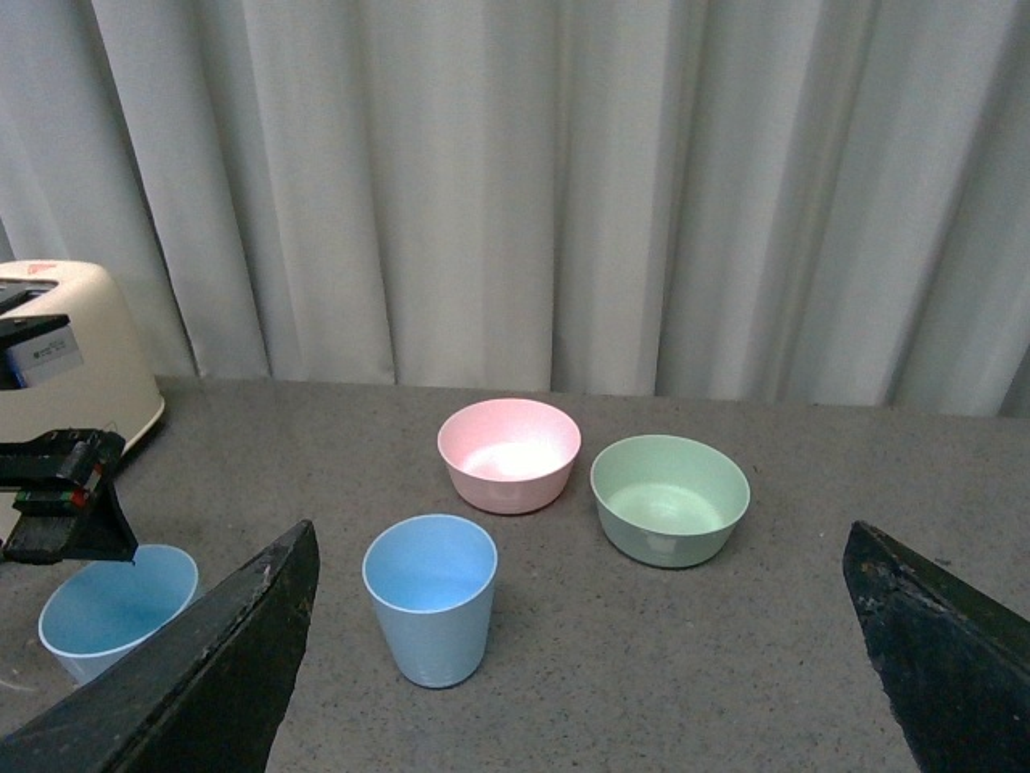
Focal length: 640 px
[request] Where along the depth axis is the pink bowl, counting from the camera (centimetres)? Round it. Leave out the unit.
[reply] 58
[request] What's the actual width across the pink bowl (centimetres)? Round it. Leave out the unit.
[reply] 11
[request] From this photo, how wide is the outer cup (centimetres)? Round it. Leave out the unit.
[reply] 7
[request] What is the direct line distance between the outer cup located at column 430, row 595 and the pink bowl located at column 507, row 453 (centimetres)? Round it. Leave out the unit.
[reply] 19
